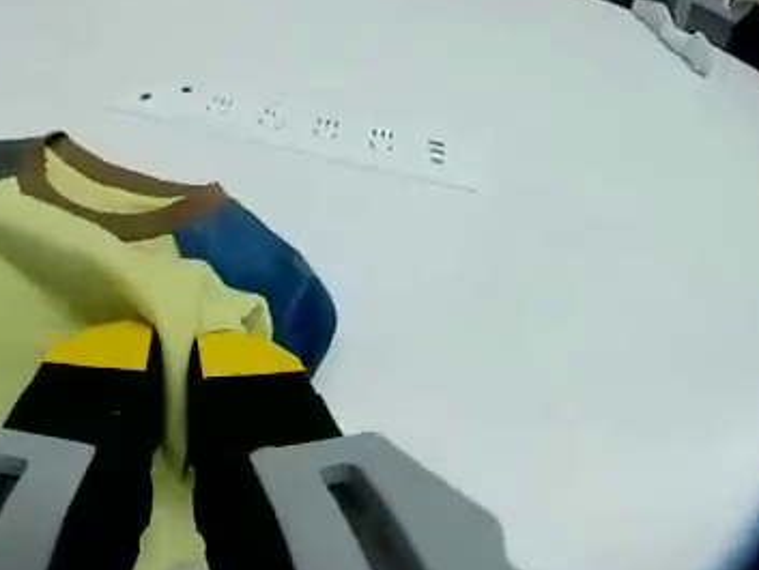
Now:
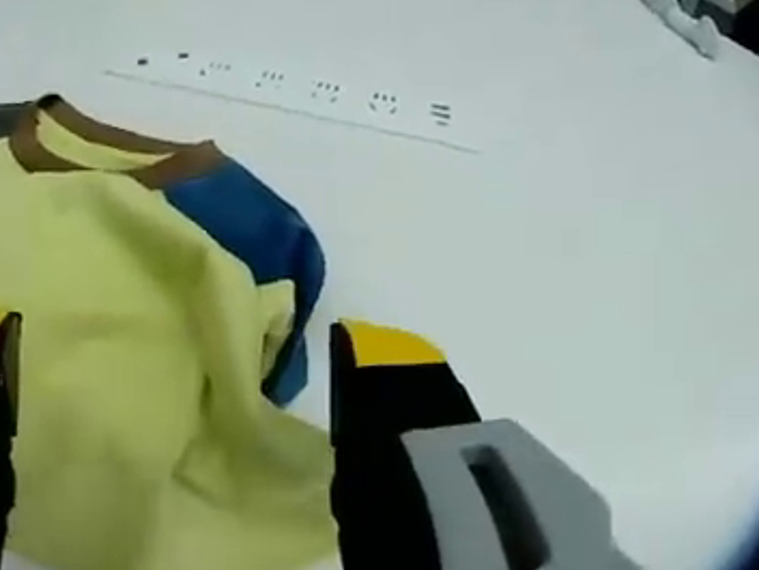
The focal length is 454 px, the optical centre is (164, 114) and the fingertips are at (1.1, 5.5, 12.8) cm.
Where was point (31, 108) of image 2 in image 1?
[36, 146]
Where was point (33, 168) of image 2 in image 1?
[44, 212]
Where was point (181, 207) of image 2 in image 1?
[192, 252]
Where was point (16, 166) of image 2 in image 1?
[25, 209]
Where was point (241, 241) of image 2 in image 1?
[252, 288]
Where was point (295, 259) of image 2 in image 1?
[306, 308]
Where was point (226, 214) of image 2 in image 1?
[236, 259]
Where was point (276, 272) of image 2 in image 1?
[287, 320]
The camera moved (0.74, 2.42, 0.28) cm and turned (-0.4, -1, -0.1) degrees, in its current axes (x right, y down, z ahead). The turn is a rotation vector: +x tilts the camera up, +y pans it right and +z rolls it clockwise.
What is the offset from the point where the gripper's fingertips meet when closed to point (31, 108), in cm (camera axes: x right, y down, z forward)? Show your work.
Match in image 1: (36, 146)
Lens distortion: small
Corrected for the turn = (36, 146) rotated by (0.4, 1, 0.1) degrees = (45, 142)
Disparity in y = 142 - 108 = 34 px
Pixels from centre = 142 - 114 = 28 px
Depth = (focal length * move down - pixels from centre * move ahead) / disparity = (454 * 2.42 - 28 * 0.28) / 34 = (1098.68 - 7.84) / 34 = 1090.84 / 34 = 32.1 cm
Right of the camera: about -9.7 cm
Down from the camera: about -0.5 cm
From the fingertips = (right, down, depth) - fingertips = (-9.7, -0.5, 32.1) - (1.1, 5.5, 12.8) = (-10.8, -6.0, 19.3) cm
Between the fingers? no
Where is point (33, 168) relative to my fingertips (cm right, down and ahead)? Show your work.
Match in image 1: (44, 212)
Lens distortion: small
Corrected for the turn = (44, 212) rotated by (0.4, 1, 0.1) degrees = (52, 208)
Disparity in y = 208 - 168 = 40 px
Pixels from centre = 208 - 114 = 94 px
Depth = (focal length * move down - pixels from centre * move ahead) / disparity = (454 * 2.42 - 94 * 0.28) / 40 = (1098.68 - 26.32) / 40 = 1072.36 / 40 = 26.8 cm
Right of the camera: about -8.0 cm
Down from the camera: about 3.3 cm
From the fingertips = (right, down, depth) - fingertips = (-8.0, 3.3, 26.8) - (1.1, 5.5, 12.8) = (-9.1, -2.2, 14.0) cm
Between the fingers? no
